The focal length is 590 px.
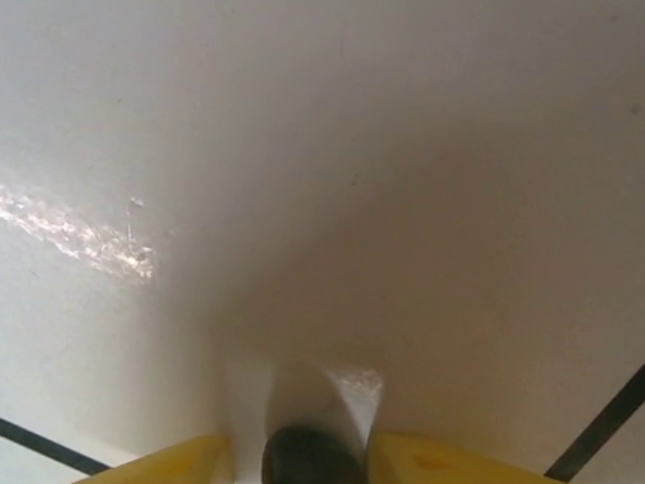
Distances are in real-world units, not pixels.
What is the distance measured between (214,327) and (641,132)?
60 millimetres

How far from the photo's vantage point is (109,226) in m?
0.079

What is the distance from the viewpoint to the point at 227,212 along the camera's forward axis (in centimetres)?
7.7

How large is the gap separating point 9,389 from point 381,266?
0.063 m

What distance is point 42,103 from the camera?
0.073 m

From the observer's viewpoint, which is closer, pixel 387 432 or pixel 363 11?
pixel 363 11

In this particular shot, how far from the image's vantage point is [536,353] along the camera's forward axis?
0.269ft

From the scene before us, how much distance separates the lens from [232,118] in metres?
0.072

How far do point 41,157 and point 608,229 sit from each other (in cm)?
7.3

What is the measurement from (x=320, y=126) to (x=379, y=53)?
1.1 cm

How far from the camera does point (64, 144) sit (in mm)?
75

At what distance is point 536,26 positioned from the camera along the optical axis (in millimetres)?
66

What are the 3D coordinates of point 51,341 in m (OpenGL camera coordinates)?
(-0.041, -0.015, -0.087)

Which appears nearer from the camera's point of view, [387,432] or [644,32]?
[644,32]

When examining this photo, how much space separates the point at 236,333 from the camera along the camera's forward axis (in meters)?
0.084

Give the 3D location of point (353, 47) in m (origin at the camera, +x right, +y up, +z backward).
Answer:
(0.003, 0.022, -0.068)

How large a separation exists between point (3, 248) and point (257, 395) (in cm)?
4.3

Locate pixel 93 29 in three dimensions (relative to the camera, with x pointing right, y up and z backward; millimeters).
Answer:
(-27, 25, -69)

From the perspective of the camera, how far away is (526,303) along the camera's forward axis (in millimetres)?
79
